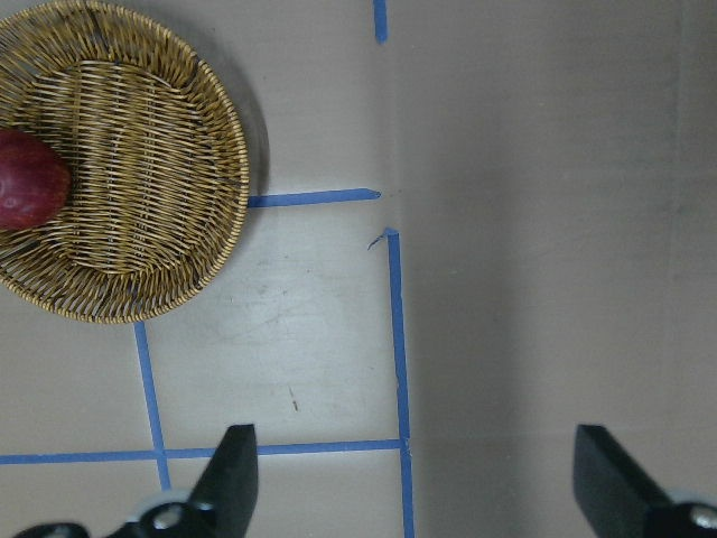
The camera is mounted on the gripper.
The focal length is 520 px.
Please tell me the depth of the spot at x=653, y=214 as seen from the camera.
0.448 m.

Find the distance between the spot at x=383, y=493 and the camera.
0.529 m.

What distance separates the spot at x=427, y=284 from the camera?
0.471 m.

